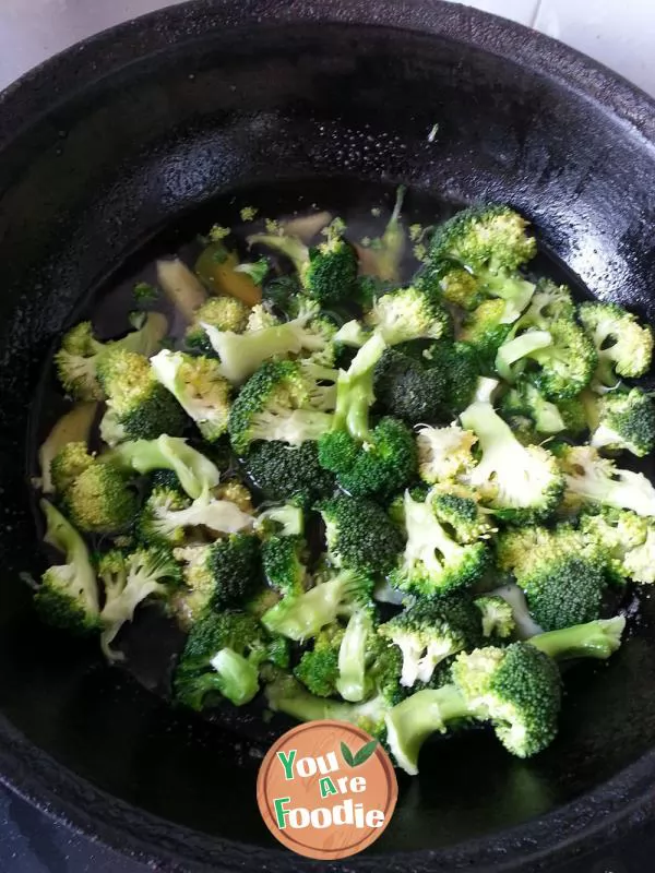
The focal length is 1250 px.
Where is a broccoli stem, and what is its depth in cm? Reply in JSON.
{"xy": [582, 640], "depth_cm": 52.0}
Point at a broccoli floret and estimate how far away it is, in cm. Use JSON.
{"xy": [365, 442], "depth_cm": 53.7}
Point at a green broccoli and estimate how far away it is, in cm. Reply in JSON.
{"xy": [483, 697], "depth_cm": 49.7}
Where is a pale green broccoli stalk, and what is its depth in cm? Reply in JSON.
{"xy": [68, 579], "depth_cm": 52.9}
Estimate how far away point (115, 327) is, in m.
0.60
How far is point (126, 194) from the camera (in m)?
0.61
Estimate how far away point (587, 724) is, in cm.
51.4
